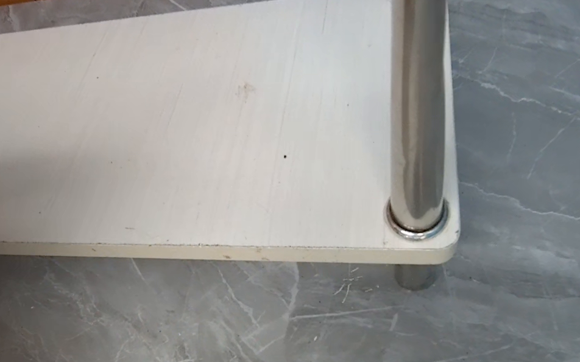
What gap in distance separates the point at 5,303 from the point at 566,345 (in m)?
0.387

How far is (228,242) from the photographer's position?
0.726 feet

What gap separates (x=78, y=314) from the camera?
296mm

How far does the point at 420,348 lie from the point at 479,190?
111mm

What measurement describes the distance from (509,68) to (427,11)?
246 mm

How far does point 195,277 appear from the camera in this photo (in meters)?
0.290

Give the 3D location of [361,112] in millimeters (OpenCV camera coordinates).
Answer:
(43, -36, 250)

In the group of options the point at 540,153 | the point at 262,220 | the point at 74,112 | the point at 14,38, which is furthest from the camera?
the point at 14,38

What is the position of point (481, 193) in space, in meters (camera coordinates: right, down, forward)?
(0.130, 0.009, 0.274)

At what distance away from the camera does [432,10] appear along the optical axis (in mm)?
127

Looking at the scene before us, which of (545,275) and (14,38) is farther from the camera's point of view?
(14,38)

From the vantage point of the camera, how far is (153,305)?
286mm

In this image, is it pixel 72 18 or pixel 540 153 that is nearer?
pixel 540 153

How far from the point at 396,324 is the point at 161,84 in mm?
224

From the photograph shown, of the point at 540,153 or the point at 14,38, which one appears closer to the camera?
the point at 540,153

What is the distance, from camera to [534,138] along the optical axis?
0.948ft

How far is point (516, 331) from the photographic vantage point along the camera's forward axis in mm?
220

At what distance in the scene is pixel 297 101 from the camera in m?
0.269

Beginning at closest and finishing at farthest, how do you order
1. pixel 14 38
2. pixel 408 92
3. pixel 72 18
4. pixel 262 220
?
pixel 408 92 → pixel 262 220 → pixel 14 38 → pixel 72 18

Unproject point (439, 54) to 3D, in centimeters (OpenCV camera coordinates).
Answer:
(4.8, -3.7, 13.6)

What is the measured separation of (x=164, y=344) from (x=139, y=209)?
8.7 centimetres

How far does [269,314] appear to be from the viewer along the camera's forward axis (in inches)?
10.29

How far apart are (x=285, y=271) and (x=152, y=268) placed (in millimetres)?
102
